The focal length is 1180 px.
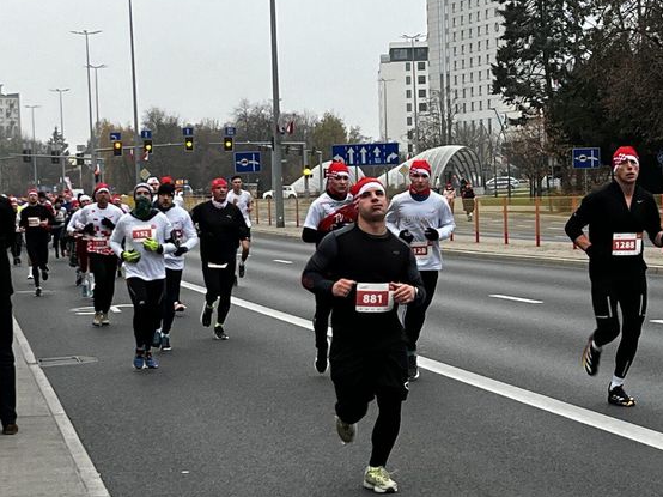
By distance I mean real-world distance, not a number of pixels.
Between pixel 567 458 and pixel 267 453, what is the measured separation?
6.32 feet

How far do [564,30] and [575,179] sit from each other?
1496 cm

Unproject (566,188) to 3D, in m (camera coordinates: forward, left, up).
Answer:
(64.97, -12.93, 3.29)

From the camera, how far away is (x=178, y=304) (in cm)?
1794

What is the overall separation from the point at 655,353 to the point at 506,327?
9.44ft

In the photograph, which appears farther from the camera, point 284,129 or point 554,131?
point 554,131

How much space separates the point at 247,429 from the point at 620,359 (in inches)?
112

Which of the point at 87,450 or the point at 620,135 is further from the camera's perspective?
the point at 620,135

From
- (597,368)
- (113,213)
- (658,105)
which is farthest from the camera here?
(658,105)

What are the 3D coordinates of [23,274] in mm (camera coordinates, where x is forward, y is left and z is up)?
(28963, 7541, -645)

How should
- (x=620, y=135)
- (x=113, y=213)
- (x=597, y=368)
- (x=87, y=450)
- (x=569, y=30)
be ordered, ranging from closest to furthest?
(x=87, y=450), (x=597, y=368), (x=113, y=213), (x=620, y=135), (x=569, y=30)

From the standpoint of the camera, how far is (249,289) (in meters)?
21.3

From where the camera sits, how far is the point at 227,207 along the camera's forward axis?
47.3 feet

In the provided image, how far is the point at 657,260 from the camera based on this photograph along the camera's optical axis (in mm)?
24084

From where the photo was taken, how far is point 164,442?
26.8 ft

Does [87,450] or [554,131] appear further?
[554,131]

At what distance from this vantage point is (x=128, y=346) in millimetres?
13729

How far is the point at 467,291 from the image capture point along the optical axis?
19.6 meters

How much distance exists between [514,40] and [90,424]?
230ft

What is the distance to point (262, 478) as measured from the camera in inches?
276

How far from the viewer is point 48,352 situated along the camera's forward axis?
13.4m

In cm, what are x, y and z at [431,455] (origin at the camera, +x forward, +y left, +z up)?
(745, -63, -131)

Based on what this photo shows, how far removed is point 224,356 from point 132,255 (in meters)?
1.62
